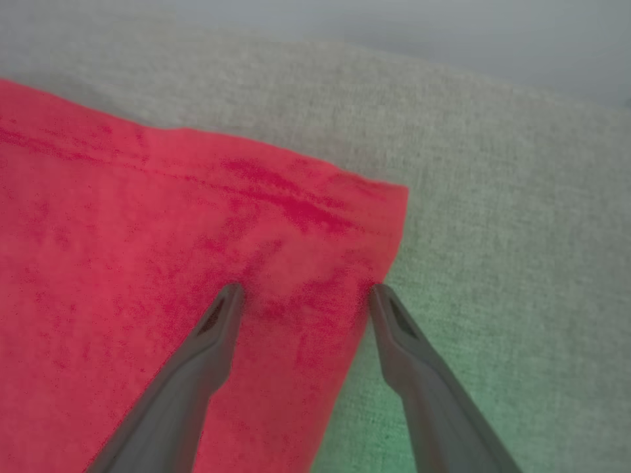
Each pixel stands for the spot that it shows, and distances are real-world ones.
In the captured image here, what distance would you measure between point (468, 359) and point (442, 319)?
15mm

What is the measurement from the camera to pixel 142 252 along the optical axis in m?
0.119

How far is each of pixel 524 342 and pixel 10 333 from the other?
18.5cm

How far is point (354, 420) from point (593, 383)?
0.264 ft

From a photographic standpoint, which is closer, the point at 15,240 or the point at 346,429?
the point at 346,429

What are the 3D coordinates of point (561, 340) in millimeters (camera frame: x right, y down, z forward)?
(84, 36, 111)

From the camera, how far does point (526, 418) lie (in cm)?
10.4

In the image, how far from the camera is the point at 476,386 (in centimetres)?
10.6

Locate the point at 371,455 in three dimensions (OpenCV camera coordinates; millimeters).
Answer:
(18, 70, 100)

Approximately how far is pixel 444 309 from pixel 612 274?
0.202 ft

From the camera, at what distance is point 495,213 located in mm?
123

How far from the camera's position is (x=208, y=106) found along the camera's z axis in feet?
0.432

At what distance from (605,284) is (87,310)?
18.7cm

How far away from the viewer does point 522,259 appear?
11.9 centimetres

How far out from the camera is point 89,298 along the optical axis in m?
0.116

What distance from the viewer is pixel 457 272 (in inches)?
4.64

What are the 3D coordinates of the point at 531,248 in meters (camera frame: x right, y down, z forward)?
(0.077, 0.004, 0.120)

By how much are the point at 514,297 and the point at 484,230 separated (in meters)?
0.026

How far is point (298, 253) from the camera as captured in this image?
4.44 inches

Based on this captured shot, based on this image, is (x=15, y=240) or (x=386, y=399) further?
(x=15, y=240)
